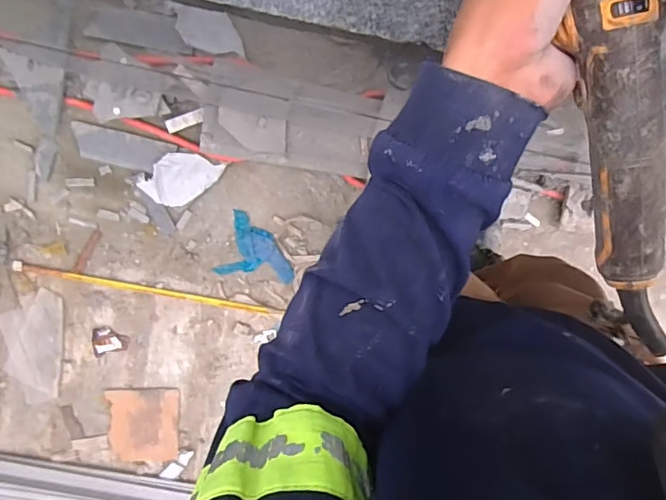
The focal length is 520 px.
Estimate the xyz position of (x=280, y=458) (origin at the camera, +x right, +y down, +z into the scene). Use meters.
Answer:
(-0.026, 0.102, 0.259)

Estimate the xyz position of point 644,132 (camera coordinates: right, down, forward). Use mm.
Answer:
(147, -56, 244)

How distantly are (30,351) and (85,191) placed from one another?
50.2cm

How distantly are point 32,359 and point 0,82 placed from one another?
2.547 feet

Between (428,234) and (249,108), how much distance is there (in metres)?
1.14

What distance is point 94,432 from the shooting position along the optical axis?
62.33 inches

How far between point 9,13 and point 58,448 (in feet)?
4.04

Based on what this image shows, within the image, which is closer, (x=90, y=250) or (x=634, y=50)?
(x=634, y=50)

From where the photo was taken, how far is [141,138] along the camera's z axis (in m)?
1.38

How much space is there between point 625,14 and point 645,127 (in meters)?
0.05

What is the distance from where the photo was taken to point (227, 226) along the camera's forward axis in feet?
4.90

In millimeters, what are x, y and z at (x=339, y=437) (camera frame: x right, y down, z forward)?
(3, 98, 276)

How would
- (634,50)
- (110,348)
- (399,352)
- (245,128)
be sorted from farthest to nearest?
(110,348)
(245,128)
(399,352)
(634,50)

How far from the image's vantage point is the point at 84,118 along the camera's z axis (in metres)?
1.36

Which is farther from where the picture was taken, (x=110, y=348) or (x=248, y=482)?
(x=110, y=348)

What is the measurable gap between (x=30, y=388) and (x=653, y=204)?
1717mm

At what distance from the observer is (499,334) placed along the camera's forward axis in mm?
459

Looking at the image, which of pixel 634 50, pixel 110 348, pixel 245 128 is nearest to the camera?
pixel 634 50

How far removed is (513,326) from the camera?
0.48 m

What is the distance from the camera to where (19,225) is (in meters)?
1.40

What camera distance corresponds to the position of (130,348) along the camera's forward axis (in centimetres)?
154.0

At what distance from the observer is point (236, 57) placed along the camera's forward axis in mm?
1320
